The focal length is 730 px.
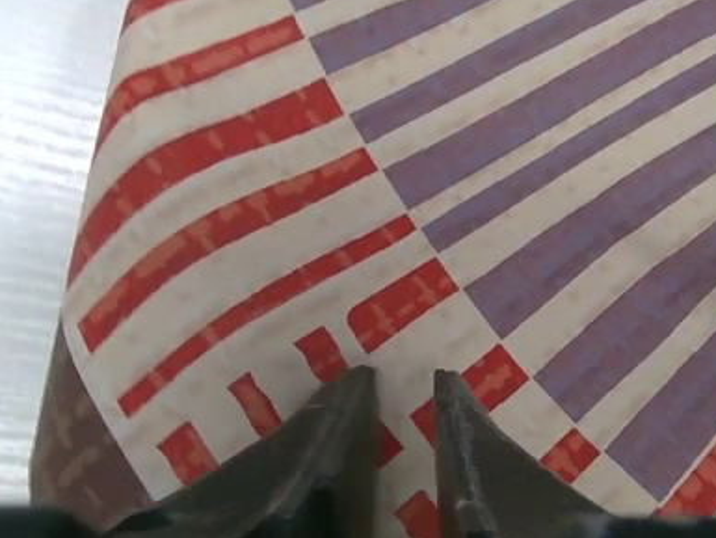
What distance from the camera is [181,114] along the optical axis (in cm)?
16.4

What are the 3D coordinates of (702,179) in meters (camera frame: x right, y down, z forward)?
(0.102, -0.027, 0.213)

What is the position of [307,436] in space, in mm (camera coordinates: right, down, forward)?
(-8, 25, 110)

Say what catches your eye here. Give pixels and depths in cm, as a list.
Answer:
- cloth (620, 125): 20.7 cm

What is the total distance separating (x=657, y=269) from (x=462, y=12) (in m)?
0.09

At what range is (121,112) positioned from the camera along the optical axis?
0.16 metres

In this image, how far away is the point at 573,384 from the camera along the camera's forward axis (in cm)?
17.7

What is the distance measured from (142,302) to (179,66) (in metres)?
0.06

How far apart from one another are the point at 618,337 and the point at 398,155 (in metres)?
0.07

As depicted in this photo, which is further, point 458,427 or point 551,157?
point 551,157

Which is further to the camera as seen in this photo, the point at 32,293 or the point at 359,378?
the point at 32,293

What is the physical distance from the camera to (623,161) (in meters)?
0.21

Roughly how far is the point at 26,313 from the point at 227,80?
0.07m

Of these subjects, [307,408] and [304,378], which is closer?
[307,408]

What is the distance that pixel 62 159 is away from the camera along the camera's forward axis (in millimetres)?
183

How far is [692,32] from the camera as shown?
8.27 inches

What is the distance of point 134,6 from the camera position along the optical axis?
0.17 m

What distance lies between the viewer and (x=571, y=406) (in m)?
0.17
